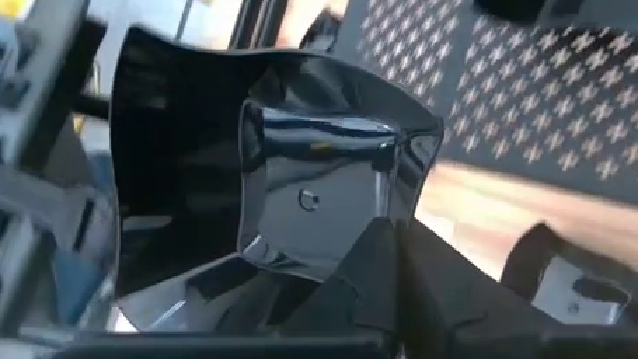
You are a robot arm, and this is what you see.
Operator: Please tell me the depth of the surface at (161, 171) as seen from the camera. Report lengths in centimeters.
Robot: 15.3 cm, roughly.
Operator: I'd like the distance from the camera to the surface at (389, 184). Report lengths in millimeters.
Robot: Looks like 132 mm.
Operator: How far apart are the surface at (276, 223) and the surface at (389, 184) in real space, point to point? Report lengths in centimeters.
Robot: About 4.2 cm.
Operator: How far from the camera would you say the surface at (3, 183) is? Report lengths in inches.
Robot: It's about 22.4 in away.
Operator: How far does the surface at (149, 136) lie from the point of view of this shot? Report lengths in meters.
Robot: The surface at (149, 136) sits about 0.148 m away.
